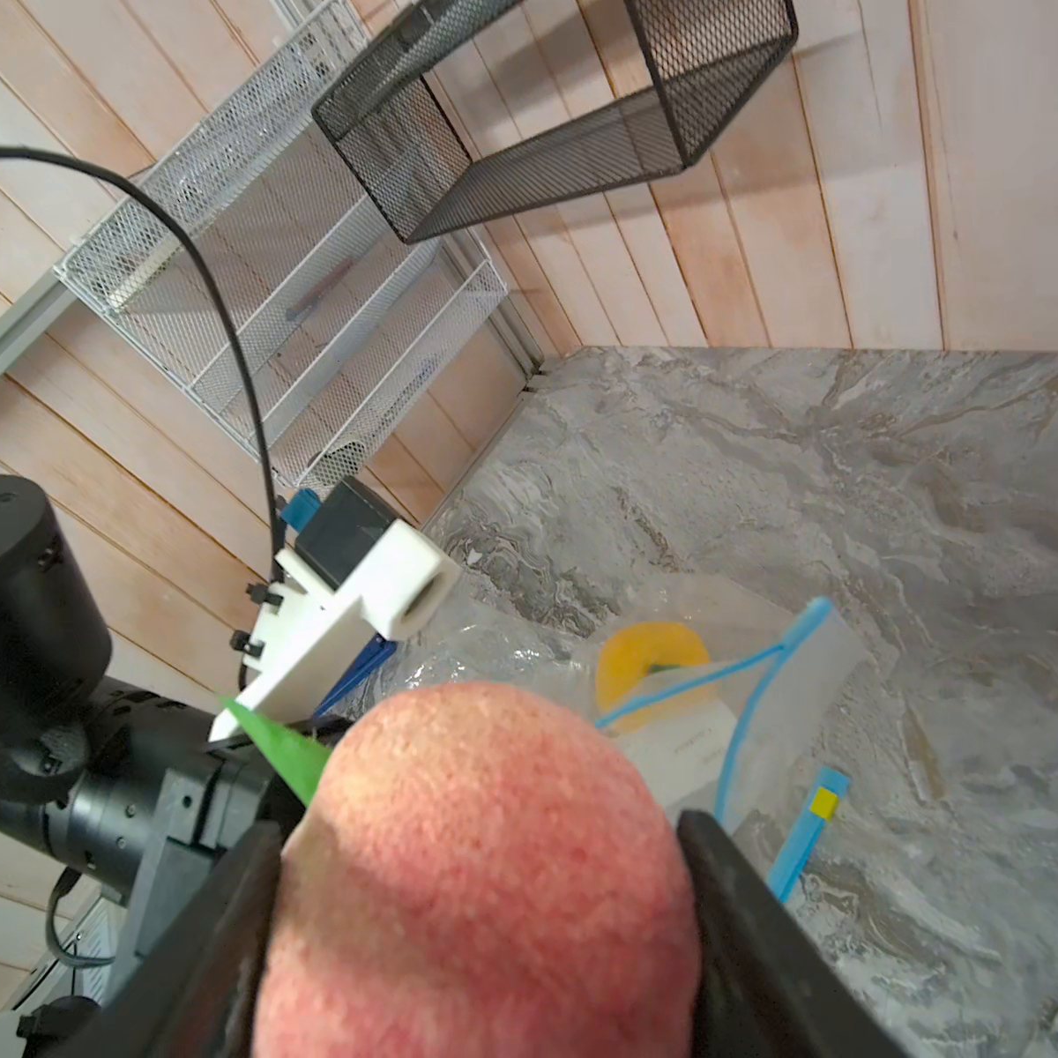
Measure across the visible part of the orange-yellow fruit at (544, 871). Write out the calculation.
Real size: about 5.6 cm
Opposite edges: (284, 871), (686, 871)
Apparent size = 686 - 284 = 402 px
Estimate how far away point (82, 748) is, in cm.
18.0
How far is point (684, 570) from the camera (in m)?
0.477
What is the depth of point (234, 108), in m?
0.531
